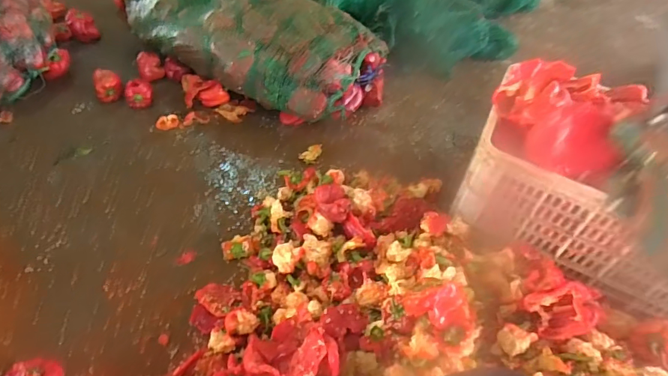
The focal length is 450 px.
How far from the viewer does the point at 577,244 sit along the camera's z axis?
2.838 feet

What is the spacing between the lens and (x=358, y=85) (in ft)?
4.032

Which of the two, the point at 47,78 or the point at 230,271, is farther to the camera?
the point at 47,78

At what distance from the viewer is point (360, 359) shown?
30.72 inches

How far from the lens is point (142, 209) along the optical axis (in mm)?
997

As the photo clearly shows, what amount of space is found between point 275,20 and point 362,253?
668mm

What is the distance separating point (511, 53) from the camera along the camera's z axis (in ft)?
5.175

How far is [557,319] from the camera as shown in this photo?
2.641 ft

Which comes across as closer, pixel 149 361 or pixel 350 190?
pixel 149 361

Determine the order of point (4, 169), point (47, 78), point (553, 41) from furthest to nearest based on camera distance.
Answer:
1. point (553, 41)
2. point (47, 78)
3. point (4, 169)

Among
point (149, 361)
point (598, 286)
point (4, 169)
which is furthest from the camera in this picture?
point (4, 169)

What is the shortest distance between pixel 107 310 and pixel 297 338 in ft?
1.220

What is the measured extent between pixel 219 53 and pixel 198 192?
374 mm

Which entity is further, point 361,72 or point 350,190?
point 361,72

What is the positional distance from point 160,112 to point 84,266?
1.669 feet

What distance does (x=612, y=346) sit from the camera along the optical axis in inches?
30.76

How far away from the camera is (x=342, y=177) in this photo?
3.404 feet

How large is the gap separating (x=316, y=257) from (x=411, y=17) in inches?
38.77

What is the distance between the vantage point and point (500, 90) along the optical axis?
88.7cm

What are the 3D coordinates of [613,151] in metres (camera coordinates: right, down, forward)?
(0.239, -0.032, 0.397)

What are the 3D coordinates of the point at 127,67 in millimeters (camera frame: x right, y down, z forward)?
(-623, -363, 1317)

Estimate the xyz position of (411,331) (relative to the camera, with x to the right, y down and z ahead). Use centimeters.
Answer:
(13.1, 24.5, 77.7)

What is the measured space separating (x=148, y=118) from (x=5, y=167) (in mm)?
353
